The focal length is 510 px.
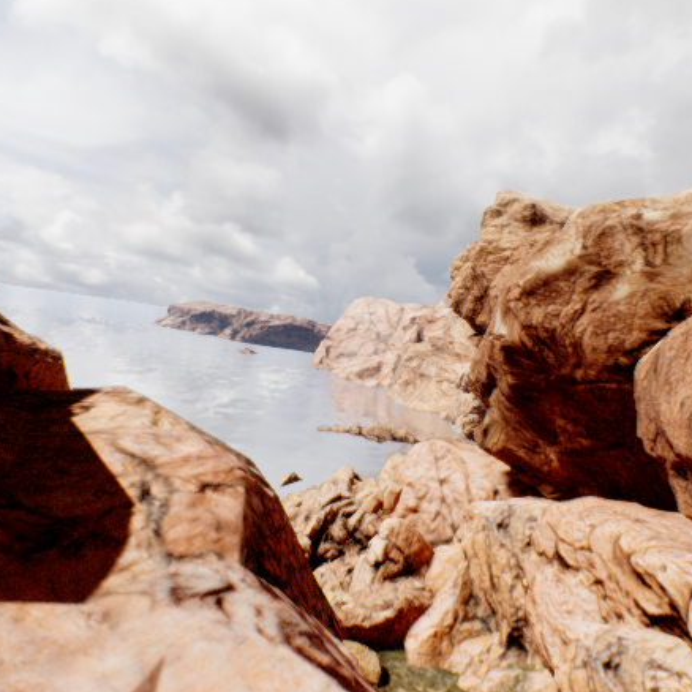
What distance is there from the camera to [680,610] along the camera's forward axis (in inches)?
692

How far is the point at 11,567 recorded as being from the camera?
8.53 metres

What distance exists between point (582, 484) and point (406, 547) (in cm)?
1253

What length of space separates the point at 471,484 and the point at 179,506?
28.9 metres

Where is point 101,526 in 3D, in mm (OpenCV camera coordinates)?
(-4803, 3538, 10172)

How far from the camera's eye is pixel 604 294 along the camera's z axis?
895 inches

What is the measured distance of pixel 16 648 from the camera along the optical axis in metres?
7.24

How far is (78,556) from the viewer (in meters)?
9.35

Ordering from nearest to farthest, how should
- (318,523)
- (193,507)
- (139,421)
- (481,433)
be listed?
(193,507)
(139,421)
(481,433)
(318,523)

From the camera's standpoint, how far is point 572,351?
23845mm

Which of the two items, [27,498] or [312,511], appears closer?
[27,498]

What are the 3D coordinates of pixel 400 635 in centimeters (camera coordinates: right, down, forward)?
(327, 1720, 3122)

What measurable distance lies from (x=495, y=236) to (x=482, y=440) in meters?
46.4

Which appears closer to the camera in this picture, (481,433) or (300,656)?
(300,656)

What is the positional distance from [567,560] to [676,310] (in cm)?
1189

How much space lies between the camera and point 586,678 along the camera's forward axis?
19.6 metres

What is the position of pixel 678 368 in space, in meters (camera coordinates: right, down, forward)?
(11.11, 0.73, 16.97)

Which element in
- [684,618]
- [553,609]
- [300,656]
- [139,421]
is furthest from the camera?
[553,609]

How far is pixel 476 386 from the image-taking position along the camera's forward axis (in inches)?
1423

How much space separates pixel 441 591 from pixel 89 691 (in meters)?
29.1

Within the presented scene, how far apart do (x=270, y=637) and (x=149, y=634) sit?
2050 millimetres

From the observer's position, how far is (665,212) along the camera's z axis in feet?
68.4

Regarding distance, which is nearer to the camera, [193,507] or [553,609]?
[193,507]
